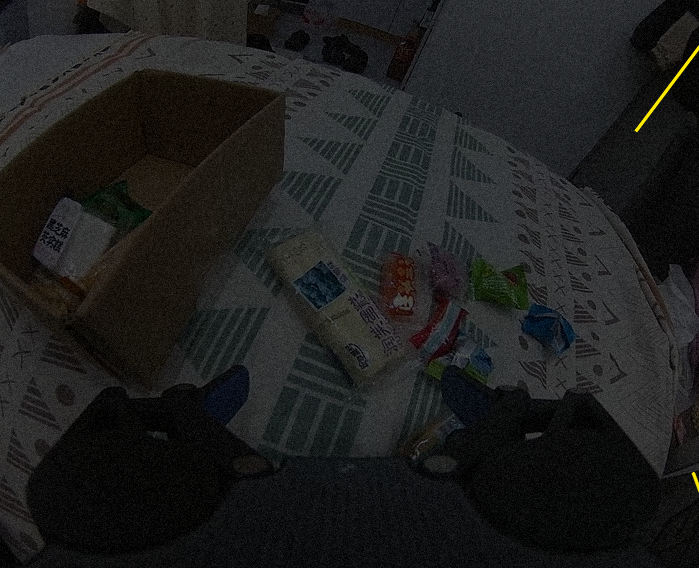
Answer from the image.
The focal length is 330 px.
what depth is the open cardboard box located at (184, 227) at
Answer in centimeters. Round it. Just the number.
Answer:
14
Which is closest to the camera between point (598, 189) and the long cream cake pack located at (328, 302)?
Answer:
long cream cake pack located at (328, 302)
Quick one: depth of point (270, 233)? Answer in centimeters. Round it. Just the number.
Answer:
25
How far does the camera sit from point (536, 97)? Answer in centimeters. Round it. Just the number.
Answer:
105
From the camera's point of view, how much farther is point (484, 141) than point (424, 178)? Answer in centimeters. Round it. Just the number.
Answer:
10
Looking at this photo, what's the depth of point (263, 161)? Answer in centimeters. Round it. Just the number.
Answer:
20
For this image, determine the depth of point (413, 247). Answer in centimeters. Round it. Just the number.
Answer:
29
